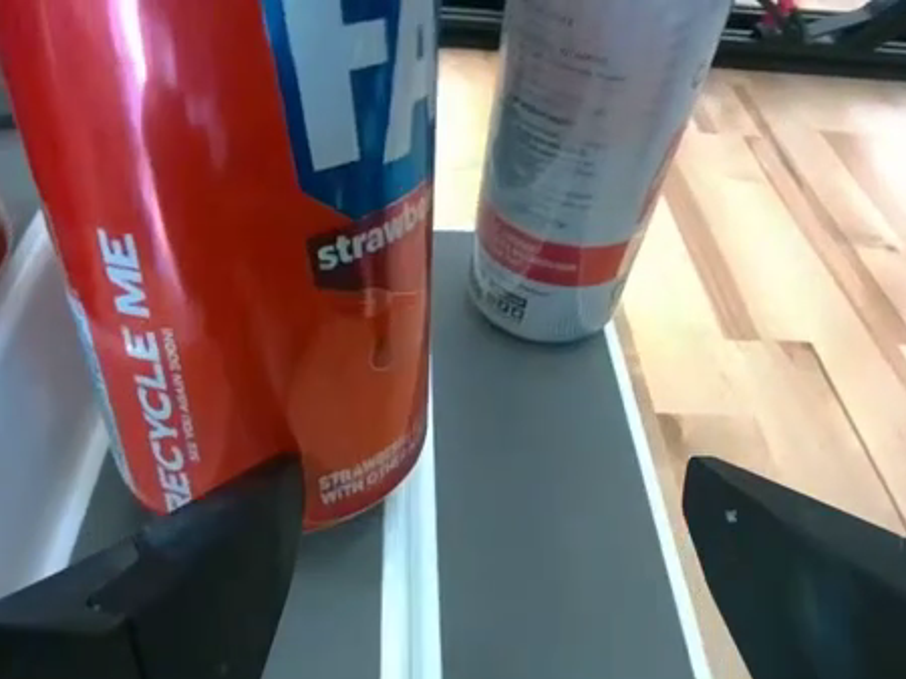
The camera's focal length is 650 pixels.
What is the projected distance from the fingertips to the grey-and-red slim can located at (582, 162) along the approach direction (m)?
~0.085 m
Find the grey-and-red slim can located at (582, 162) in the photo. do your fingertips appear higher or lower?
Lower
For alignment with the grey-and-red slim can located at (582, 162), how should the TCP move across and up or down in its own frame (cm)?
Right: 2.9 cm; up: 4.8 cm
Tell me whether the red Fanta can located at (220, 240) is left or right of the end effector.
Left
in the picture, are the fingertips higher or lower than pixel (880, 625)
Higher
